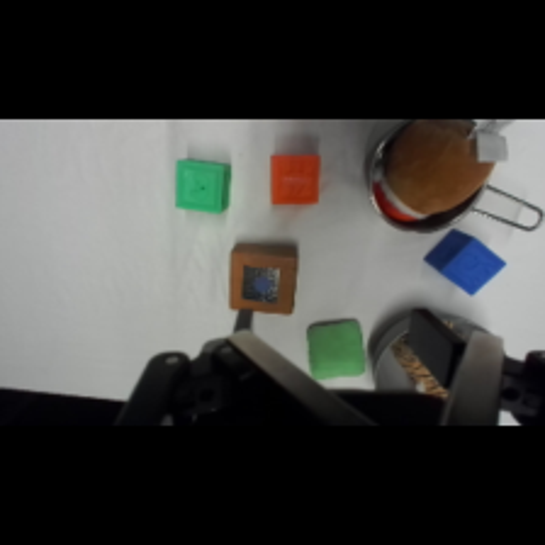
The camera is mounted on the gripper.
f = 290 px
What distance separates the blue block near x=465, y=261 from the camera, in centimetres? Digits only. 36.1
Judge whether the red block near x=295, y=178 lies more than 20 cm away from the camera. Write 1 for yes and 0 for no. 1
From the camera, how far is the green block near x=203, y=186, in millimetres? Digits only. 350
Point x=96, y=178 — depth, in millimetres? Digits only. 399
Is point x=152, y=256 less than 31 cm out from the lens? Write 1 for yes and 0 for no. 0
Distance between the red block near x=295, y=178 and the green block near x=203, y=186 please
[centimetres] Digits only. 11.0
